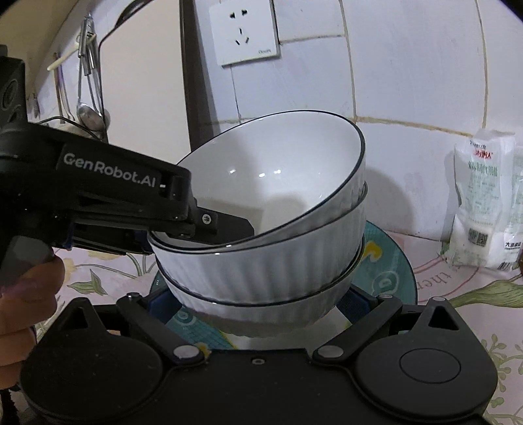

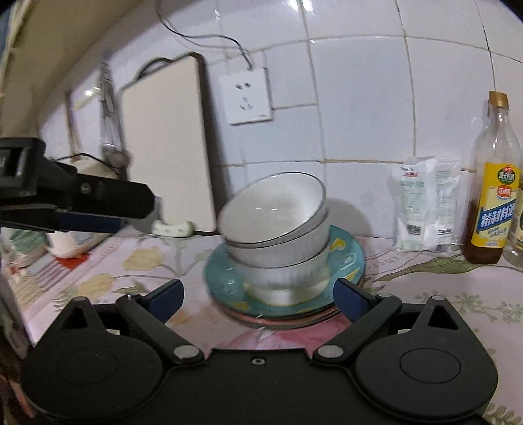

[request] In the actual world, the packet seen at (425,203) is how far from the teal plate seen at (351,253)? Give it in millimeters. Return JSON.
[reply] {"result_mm": 141}
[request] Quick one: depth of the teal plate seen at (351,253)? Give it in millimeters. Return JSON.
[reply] {"result_mm": 295}
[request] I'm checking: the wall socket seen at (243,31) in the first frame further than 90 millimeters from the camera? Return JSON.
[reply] {"result": true}
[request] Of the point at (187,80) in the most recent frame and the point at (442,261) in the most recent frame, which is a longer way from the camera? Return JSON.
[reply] {"result": "point at (187,80) in the most recent frame"}
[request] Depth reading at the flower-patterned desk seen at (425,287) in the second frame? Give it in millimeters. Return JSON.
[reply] {"result_mm": 256}
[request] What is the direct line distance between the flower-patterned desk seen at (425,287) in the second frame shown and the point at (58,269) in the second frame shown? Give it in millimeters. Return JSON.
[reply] {"result_mm": 737}
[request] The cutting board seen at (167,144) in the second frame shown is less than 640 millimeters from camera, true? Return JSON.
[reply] {"result": true}
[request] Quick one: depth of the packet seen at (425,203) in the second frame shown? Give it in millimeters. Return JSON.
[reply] {"result_mm": 292}
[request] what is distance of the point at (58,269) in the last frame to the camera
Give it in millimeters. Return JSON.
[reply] {"result_mm": 444}
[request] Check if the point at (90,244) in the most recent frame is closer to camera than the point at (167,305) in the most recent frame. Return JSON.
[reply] {"result": false}
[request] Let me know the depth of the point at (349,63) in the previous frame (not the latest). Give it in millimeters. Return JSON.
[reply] {"result_mm": 197}
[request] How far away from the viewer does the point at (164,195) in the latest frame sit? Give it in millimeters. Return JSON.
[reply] {"result_mm": 508}
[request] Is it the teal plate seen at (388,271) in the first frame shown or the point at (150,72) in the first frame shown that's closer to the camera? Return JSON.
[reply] {"result": "teal plate seen at (388,271) in the first frame shown"}
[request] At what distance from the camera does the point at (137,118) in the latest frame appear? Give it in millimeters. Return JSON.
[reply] {"result_mm": 471}
